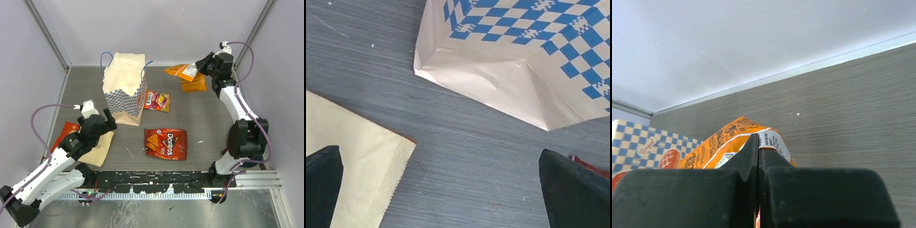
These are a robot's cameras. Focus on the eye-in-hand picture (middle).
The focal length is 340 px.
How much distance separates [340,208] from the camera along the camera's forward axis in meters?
0.273

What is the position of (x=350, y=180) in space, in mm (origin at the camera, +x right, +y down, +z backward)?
(-91, 56, -279)

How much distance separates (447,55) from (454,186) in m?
0.125

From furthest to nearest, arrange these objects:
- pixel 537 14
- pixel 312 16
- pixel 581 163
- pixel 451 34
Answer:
pixel 581 163 → pixel 312 16 → pixel 451 34 → pixel 537 14

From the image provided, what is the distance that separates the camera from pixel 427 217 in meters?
0.305

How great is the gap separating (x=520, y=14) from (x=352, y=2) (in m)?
0.181

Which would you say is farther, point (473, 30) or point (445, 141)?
point (445, 141)

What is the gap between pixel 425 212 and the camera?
0.305 metres

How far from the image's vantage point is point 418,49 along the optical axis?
30.2cm

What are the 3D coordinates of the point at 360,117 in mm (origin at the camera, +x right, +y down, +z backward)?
(-85, 3, -289)

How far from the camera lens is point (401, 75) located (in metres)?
0.317

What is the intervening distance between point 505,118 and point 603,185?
0.242m

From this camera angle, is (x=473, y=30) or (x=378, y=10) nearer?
(x=473, y=30)

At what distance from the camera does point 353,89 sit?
0.302 meters

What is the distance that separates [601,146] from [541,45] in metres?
0.177

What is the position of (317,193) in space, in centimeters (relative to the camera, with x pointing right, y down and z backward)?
(-5.0, 2.9, -11.8)

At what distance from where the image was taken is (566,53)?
240mm

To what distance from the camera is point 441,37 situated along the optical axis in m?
0.242

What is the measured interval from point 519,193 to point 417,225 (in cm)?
10.4

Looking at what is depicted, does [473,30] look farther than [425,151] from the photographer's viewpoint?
No

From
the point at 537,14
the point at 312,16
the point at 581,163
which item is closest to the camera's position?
the point at 537,14

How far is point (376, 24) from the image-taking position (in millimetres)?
317

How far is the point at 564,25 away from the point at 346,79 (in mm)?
190
